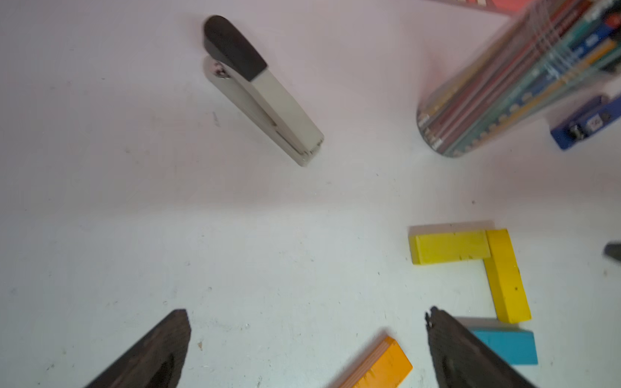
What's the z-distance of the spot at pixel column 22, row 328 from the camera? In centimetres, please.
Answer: approx. 18.7 centimetres
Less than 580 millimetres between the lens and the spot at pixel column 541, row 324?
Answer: yes
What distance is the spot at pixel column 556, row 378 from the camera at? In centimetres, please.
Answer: approx. 27.5 centimetres
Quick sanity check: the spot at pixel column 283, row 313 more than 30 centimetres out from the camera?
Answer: no
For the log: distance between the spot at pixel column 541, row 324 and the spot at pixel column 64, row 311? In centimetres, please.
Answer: approx. 45.9 centimetres
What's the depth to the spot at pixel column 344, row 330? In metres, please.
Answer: approx. 0.238 metres
